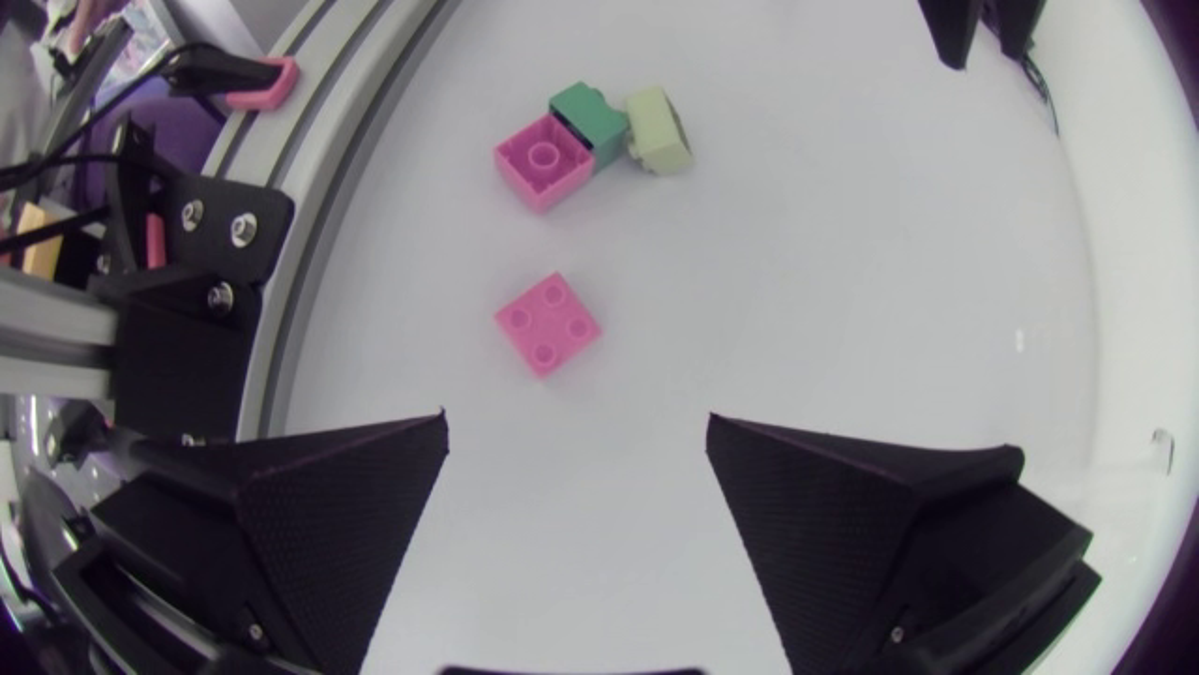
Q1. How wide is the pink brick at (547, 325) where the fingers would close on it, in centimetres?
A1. 2.9 cm

